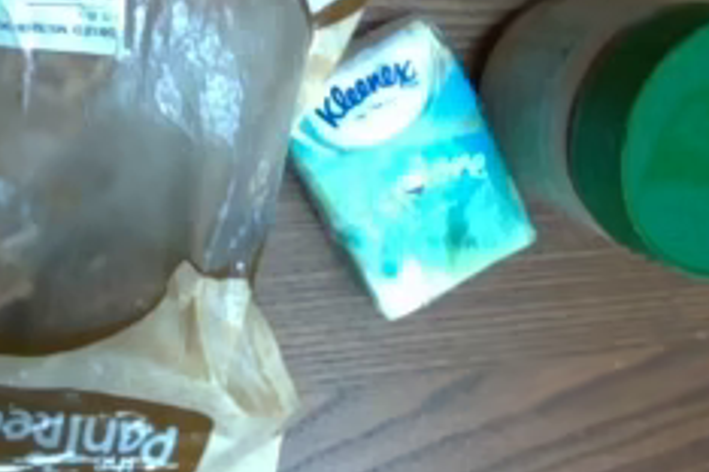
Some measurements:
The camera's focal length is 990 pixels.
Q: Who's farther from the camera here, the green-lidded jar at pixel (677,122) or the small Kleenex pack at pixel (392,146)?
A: small Kleenex pack
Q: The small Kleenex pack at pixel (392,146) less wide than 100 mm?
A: Yes
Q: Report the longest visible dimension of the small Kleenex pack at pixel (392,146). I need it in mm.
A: 74
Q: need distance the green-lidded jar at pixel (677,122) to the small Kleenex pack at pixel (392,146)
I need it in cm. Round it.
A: 8
